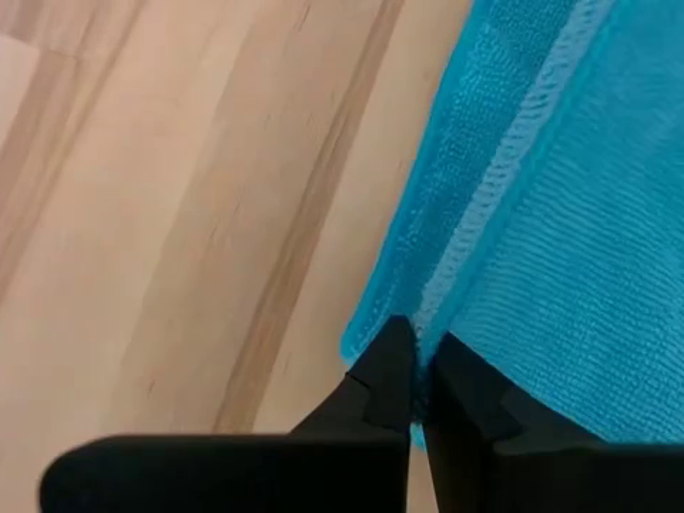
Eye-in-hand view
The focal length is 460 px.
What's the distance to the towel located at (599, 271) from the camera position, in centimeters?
Roughly 12 centimetres from the viewpoint.
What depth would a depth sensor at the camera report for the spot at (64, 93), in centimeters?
That's 15 centimetres.
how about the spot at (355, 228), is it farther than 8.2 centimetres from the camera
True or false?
True.
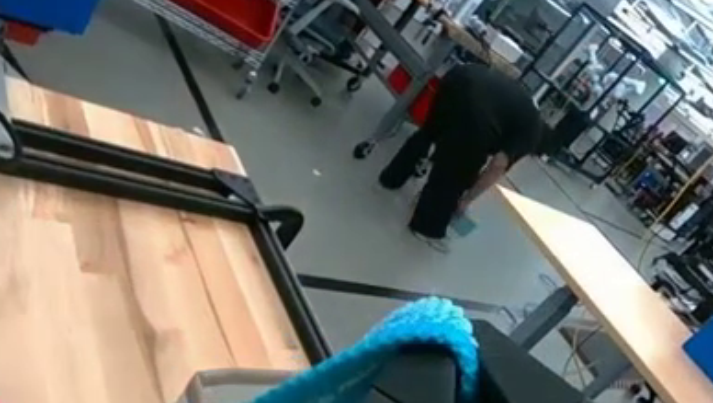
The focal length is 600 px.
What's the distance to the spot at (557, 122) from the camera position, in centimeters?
Roughly 510 centimetres from the viewpoint.
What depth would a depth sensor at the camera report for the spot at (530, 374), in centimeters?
That's 8 centimetres.
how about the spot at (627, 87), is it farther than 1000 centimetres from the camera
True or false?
False.
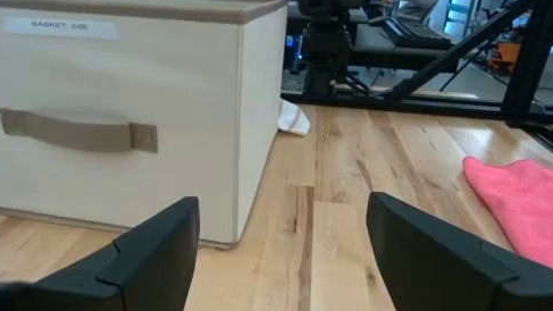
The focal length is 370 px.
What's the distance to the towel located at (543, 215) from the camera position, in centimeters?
Roughly 40 centimetres from the viewpoint.
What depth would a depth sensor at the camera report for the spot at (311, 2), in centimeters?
That's 54 centimetres.
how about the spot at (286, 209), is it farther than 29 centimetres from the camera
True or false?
True.
